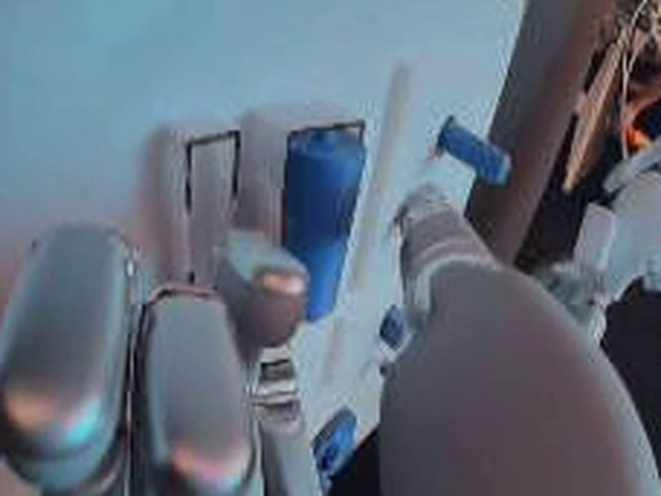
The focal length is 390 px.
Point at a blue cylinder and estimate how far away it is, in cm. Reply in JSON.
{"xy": [320, 172], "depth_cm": 12.9}
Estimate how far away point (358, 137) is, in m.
0.15
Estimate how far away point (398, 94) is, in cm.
18.8
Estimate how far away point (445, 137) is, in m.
0.23
